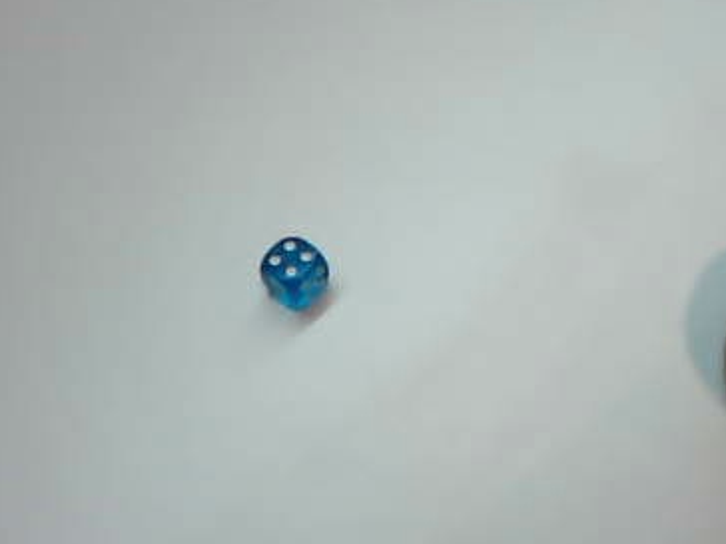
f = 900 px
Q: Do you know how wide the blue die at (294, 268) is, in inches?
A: 0.6 in.
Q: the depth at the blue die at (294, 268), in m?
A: 0.200 m.
